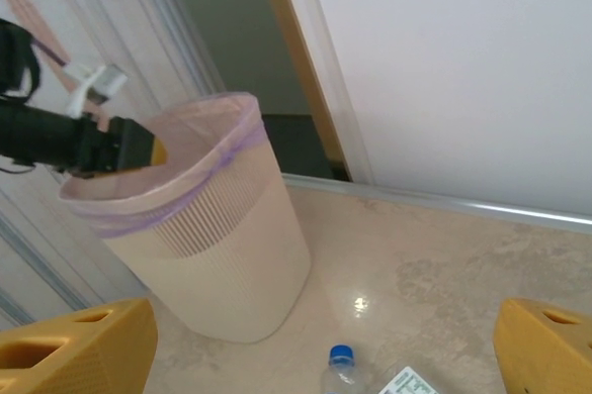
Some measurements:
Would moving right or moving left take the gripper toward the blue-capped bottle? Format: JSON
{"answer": "right"}
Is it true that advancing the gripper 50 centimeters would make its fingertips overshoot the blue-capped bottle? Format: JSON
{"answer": true}
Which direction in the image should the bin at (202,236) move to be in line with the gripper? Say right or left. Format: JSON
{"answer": "right"}
